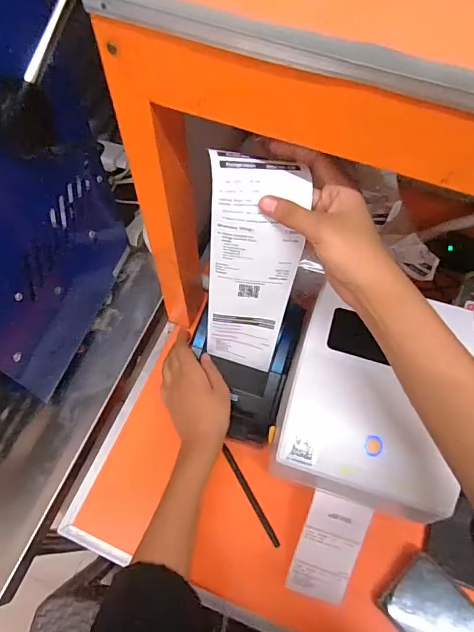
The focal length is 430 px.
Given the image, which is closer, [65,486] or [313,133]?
[313,133]

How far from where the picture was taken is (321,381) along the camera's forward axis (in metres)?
0.417

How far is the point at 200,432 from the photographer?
0.445 meters

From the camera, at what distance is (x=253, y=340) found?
49.4 cm

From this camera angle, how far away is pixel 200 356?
1.692ft

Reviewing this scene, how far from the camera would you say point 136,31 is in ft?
0.878

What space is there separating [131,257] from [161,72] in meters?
0.391

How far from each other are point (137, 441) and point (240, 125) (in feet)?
1.341

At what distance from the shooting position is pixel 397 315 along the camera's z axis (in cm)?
29.8

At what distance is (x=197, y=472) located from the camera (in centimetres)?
42.6

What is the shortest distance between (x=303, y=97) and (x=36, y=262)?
1.001 feet

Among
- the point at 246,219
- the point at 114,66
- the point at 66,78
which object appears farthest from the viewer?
the point at 66,78

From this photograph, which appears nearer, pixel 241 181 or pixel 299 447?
pixel 241 181

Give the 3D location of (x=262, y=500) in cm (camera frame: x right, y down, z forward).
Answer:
(3.1, 22.5, 52.1)

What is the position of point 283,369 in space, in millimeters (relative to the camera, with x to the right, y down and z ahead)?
(55, 62, 502)

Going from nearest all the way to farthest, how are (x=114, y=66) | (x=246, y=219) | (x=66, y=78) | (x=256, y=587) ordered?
(x=114, y=66) → (x=246, y=219) → (x=66, y=78) → (x=256, y=587)

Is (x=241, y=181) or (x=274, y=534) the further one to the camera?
(x=274, y=534)

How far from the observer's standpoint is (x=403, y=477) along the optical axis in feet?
1.289

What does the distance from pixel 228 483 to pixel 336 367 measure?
0.218 m

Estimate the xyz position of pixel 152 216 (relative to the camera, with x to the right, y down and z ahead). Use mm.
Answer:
(-82, -97, 416)

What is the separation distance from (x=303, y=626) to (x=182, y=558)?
0.663 ft

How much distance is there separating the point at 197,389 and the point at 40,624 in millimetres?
568

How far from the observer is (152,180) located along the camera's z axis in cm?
36.6
